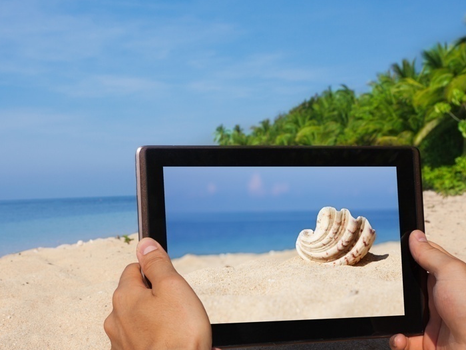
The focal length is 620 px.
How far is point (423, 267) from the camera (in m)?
0.55
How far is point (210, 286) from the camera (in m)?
0.54
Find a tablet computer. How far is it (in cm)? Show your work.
Position in the image: (289, 237)
Edge pixels: (138, 199), (424, 271)
Apparent size = √((424 − 138)² + (271 − 199)²) = 295 px
Real size ≈ 26.0 cm
Distance = focal length × real size ÷ apparent size = 620 × 26.0 ÷ 295 = 54.6 cm
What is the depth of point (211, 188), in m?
0.54
